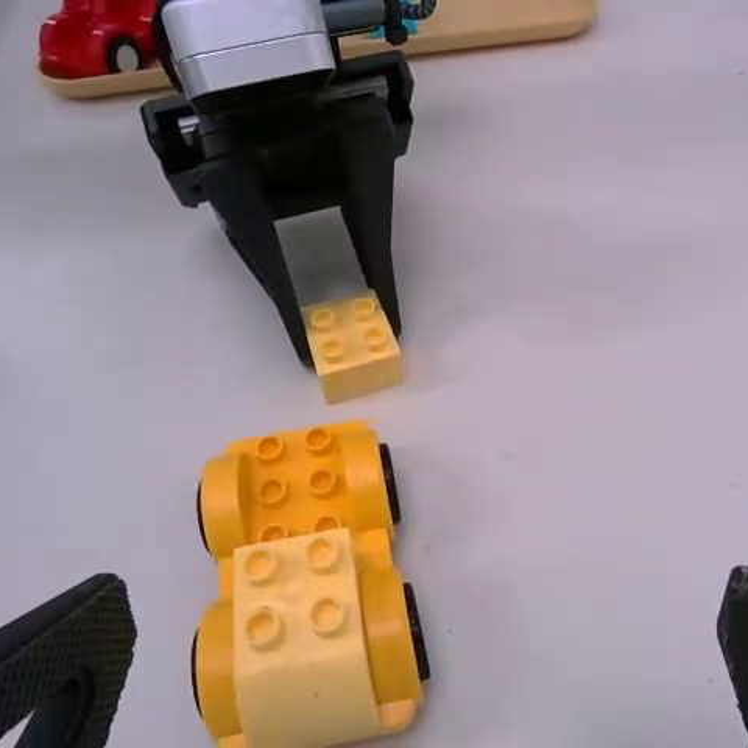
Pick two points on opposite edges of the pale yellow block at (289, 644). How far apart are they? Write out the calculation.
True span ≈ 3.2 cm
Opposite edges: (234, 654), (363, 632)
Span in pixels = √((363 − 234)² + (654 − 632)²) = 131 px
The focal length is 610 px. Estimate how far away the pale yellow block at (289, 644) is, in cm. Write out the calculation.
Distance = focal length × true span ÷ span in pixels = 610 × 3.2 ÷ 131 = 14.9 cm
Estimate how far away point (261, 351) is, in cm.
26.0
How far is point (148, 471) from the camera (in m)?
0.23
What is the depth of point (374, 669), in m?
0.15
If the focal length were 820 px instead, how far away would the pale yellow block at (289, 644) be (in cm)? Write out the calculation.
Distance = focal length × true span ÷ span in pixels = 820 × 3.2 ÷ 131 = 20.0 cm
